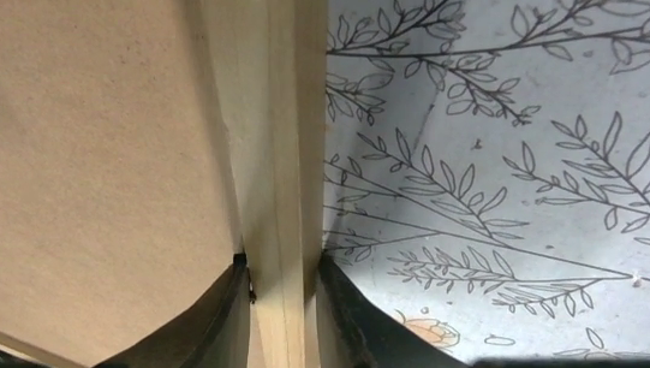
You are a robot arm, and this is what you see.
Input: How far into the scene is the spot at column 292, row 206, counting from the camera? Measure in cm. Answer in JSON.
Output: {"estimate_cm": 11.8}
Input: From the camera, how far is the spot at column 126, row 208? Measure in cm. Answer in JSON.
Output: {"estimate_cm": 14.8}
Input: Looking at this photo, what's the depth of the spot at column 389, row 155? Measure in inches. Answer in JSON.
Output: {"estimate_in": 4.3}
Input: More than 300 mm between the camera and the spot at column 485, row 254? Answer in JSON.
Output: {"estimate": false}
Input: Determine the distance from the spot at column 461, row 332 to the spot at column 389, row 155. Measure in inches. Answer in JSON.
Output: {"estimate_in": 2.7}
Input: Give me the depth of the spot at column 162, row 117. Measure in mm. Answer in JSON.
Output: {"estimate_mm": 114}
